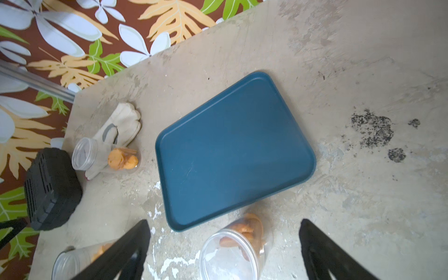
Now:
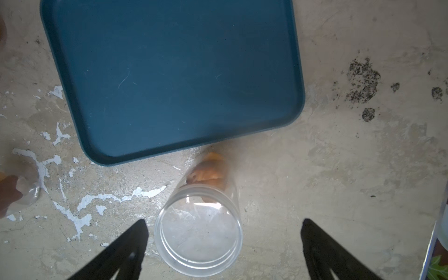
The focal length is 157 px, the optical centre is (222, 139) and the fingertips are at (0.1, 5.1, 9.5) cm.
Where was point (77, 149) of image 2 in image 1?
[164, 221]
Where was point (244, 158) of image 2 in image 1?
[278, 217]
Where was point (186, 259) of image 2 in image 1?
out of view
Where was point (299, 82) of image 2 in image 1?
[306, 144]
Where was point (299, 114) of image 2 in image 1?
[314, 170]
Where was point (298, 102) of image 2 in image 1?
[311, 160]
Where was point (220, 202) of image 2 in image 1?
[238, 244]
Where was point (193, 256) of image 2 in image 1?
out of view
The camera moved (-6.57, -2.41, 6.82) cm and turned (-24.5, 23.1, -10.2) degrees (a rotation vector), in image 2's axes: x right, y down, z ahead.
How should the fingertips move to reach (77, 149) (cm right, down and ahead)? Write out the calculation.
Match in image 1: (164, 221)
Lens distortion: small, but non-square pixels can throw off triangulation
Depth by eye ≈ 22.8 cm
Right of the camera = (x − centre x) × depth / focal length = (77 − 222) × 22.8 / 157 = -21.1 cm
Down from the camera = (y − centre y) × depth / focal length = (149 − 139) × 22.8 / 157 = 1.5 cm
From the fingertips = (right, down, depth) − fingertips = (-21.1, 1.5, 22.8) − (0.1, 5.1, 9.5) = (-21.2, -3.6, 13.3) cm
Would the fingertips close on that exact spot? no
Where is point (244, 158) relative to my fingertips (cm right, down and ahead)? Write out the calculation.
Match in image 1: (278, 217)
Lens distortion: small
Without the rotation = (278, 217) rotated by (24.5, -23.1, 10.2) degrees = (203, 144)
Parallax in x = 203 − 244 = -41 px
Pixels from centre = 203 − 222 = -19 px
Depth = (focal length × move right − pixels from centre × move ahead) / parallax = (157 × (-6.57) − (-19) × 6.82) / (-41) = (-1031.49 − (-129.58)) / (-41) = -901.91 / (-41) = 22.0 cm
Right of the camera ≈ 3.0 cm
Down from the camera ≈ 2.5 cm
From the fingertips = (right, down, depth) − fingertips = (3.0, 2.5, 22.0) − (0.1, 5.1, 9.5) = (2.9, -2.6, 12.5) cm
Would the fingertips close on that exact spot? no
